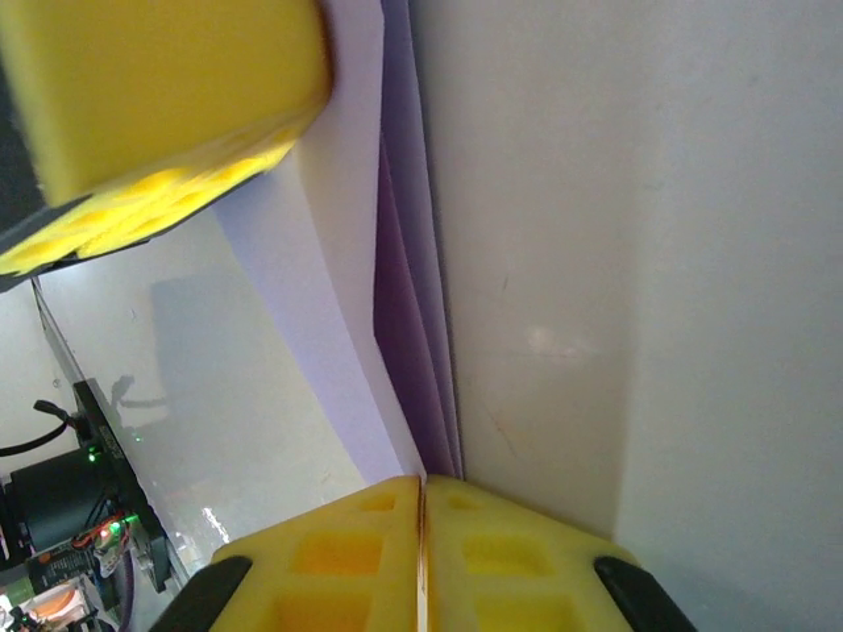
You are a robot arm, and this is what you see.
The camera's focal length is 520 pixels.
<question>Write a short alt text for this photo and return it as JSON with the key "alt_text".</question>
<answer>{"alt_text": "Yellow gripper fingers pinching a folded pale purple sheet above a light, shiny surface, with electronics at the lower left."}</answer>
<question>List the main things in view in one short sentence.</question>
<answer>There are yellow gripper fingers, a folded pale purple sheet, another yellow padded part at the top left, and some black electronics with wires on a light surface.</answer>
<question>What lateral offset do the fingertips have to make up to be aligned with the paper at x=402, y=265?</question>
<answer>0.004 m to the left</answer>
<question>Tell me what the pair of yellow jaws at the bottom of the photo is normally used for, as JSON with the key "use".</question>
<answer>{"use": "gripping and holding objects"}</answer>
